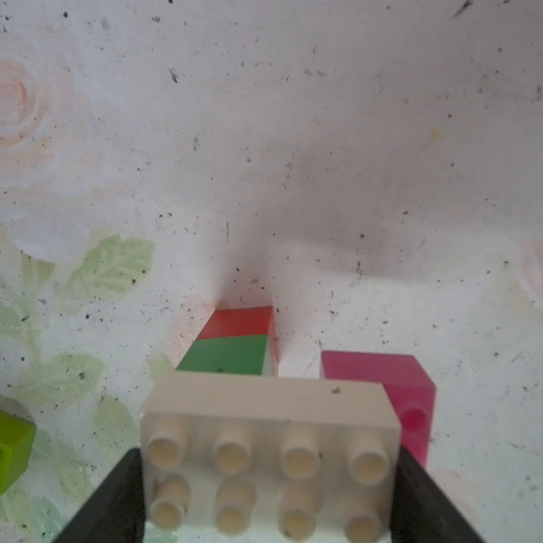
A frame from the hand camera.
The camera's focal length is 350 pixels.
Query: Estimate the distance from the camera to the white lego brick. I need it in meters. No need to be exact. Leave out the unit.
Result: 0.08
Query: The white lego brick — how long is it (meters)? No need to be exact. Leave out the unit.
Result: 0.06
